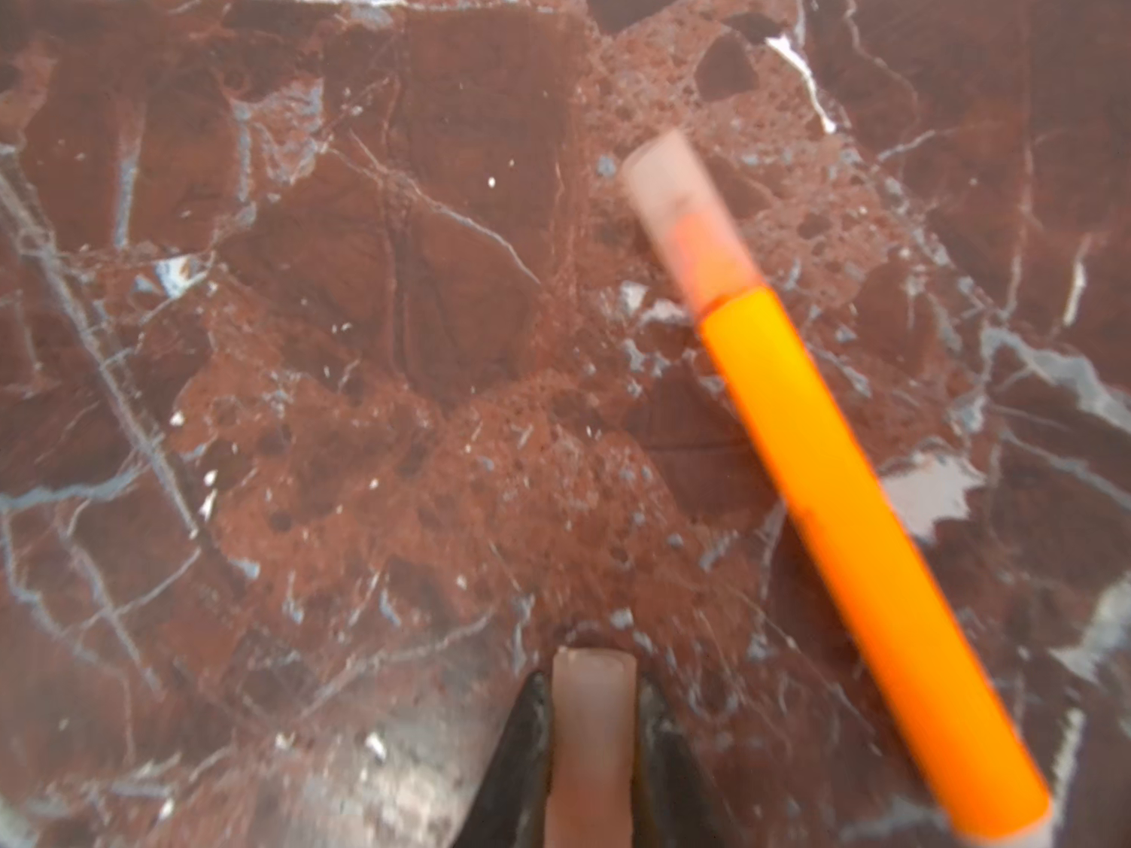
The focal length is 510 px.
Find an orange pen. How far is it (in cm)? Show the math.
Location: (967, 749)
Edge pixels: (796, 524), (876, 480)
Apparent size = √((876 - 796)² + (524 - 480)²) = 91 px
True size ≈ 1.7 cm
Distance from the camera = focal length × true size / apparent size = 510 × 1.7 / 91 = 9.5 cm
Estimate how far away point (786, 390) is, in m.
0.10
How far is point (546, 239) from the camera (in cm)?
11.7
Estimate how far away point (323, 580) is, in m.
0.11
